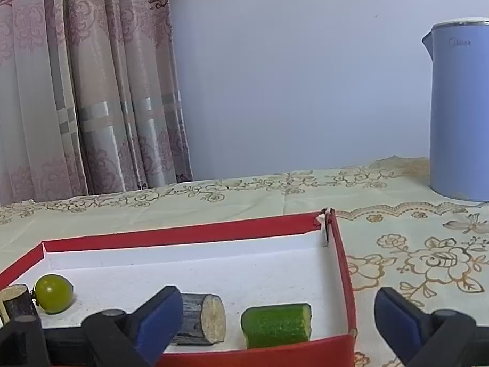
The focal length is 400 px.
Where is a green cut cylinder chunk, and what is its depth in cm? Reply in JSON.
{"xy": [283, 324], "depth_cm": 21.5}
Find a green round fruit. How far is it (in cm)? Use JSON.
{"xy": [52, 290], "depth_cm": 28.9}
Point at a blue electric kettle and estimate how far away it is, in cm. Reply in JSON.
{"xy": [484, 136], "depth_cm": 43.9}
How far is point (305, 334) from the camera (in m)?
0.214
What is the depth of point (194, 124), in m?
1.396
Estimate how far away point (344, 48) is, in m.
1.086
